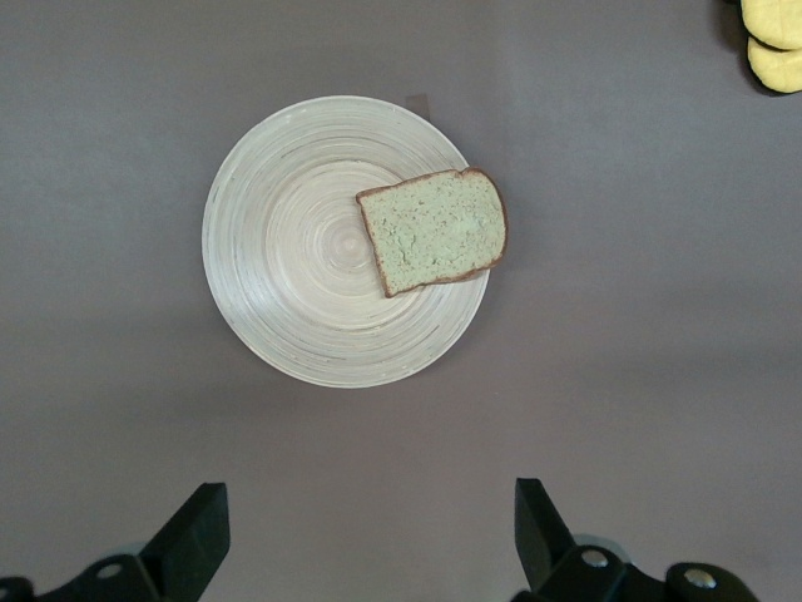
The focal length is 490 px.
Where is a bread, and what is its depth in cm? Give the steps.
Location: (434, 231)
Edge pixels: (373, 247), (505, 211)
Apparent size = sqrt((505 - 373)^2 + (247 - 211)^2) = 137 px
Physical size: about 14.1 cm
Distance from the camera = focal length * physical size / apparent size = 490 * 14.1 / 137 = 50.4 cm
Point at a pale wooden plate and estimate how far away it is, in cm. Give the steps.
Location: (301, 250)
Edge pixels: (313, 99), (368, 386)
Apparent size = sqrt((368 - 313)^2 + (386 - 99)^2) = 292 px
Physical size: about 30.3 cm
Distance from the camera = focal length * physical size / apparent size = 490 * 30.3 / 292 = 50.8 cm
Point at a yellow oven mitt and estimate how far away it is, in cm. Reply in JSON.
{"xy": [773, 44], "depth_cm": 48.4}
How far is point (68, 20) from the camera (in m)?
0.49
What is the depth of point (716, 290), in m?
0.55
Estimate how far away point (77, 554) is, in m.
0.60
